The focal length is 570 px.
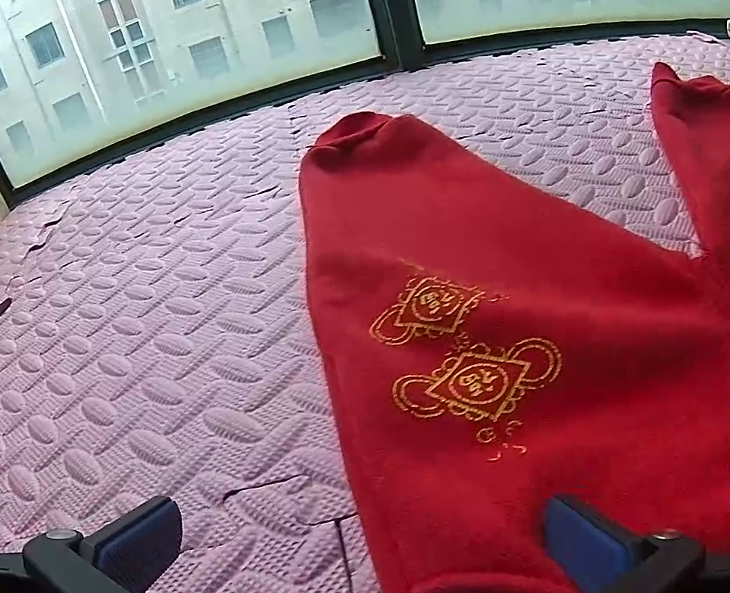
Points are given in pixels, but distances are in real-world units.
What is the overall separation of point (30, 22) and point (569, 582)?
2.705 feet

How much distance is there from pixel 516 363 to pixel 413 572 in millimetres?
86

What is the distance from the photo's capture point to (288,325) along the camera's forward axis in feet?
0.91

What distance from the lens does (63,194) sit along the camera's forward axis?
63.3 centimetres

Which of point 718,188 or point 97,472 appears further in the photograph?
point 718,188

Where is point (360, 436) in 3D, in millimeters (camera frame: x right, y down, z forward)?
(-2, 47, 184)

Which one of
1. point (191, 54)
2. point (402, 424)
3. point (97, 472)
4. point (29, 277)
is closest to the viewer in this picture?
point (402, 424)

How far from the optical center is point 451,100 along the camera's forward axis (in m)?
0.53

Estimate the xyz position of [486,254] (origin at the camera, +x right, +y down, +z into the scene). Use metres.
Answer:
(0.059, -0.021, 0.268)

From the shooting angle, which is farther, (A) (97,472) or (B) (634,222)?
(B) (634,222)

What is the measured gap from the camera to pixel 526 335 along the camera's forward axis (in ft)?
0.67

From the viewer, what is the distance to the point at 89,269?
0.41m

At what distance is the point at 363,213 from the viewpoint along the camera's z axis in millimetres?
331

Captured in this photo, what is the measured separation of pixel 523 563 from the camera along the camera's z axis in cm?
13.4

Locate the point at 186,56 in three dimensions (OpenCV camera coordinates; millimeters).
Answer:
(-233, -325, 677)

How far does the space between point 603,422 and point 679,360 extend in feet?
0.13

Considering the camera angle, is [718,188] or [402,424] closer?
[402,424]

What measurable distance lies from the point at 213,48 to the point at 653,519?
72.6 cm

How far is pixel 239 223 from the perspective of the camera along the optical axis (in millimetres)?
400

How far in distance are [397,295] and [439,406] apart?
0.07 meters

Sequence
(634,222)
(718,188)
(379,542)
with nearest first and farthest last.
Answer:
(379,542)
(718,188)
(634,222)

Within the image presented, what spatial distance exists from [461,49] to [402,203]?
18.57 inches

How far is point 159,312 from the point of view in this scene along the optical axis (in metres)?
0.32
